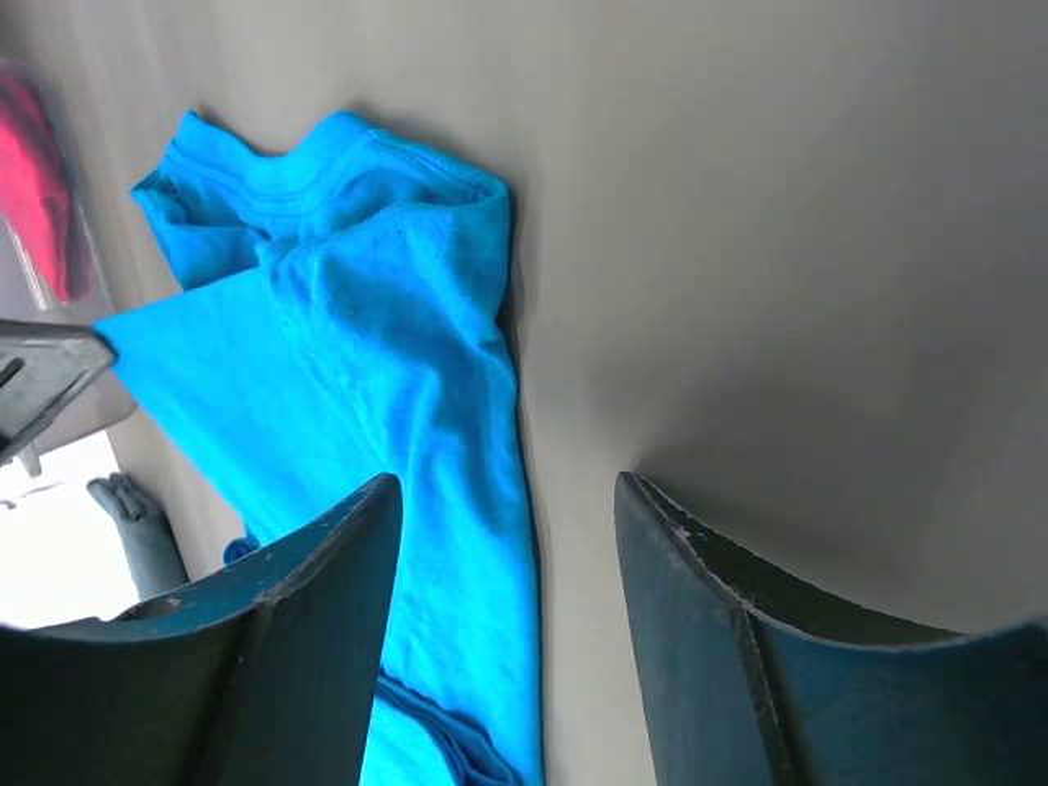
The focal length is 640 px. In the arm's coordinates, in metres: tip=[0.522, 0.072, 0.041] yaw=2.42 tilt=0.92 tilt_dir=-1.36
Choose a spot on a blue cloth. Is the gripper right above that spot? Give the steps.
Blue cloth: pixel (325, 356)
Spot straight below the gripper: (575, 454)
Error right in the picture ~ -0.084 m
Error up in the picture ~ 0.011 m
Picture right, in the arm's axes = (cos(yaw), sin(yaw)) = (cos(2.42), sin(2.42)) = (-0.751, 0.661)
Picture up, in the arm's axes = (-sin(yaw), cos(yaw)) = (-0.661, -0.751)
Move = error right * picture right + error up * picture up = -0.084 * (-0.751, 0.661) + 0.011 * (-0.661, -0.751) = (0.056, -0.064) m
Goal = tip + move = (0.522, 0.072) + (0.056, -0.064) = (0.578, 0.008) m
Length of the move = sqrt(0.056**2 + (-0.064)**2) = 0.085 m
Lined up (within 0.02 m)? 0.085 >= 0.02, so no
